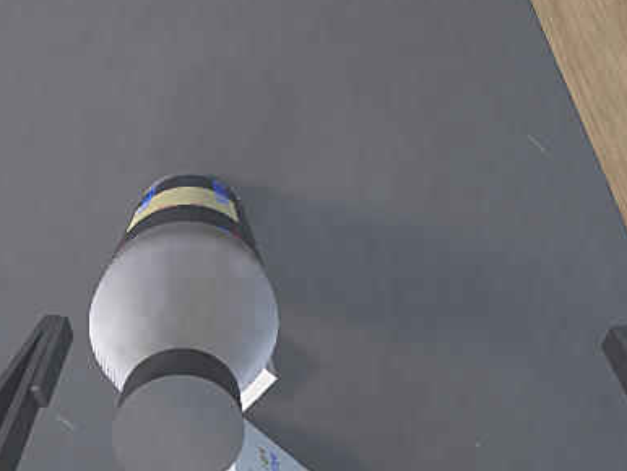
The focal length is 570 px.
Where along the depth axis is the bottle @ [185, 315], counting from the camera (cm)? 15.2 cm
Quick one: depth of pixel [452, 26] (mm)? 310 mm
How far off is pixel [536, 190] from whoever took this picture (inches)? 13.6 in
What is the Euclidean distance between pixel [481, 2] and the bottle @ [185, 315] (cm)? 24.8 cm
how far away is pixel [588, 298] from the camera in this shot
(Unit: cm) 37.2 cm
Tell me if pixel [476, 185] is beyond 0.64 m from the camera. No
